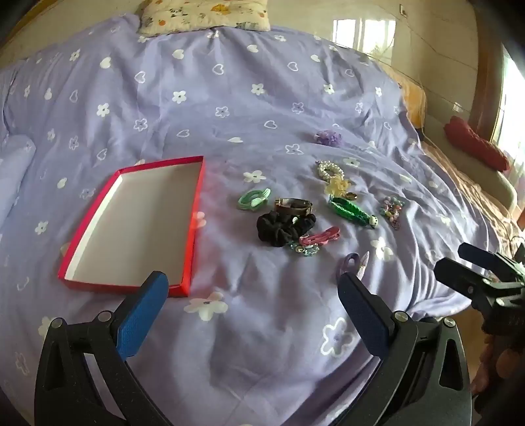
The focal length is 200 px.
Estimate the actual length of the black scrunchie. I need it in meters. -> about 0.068 metres
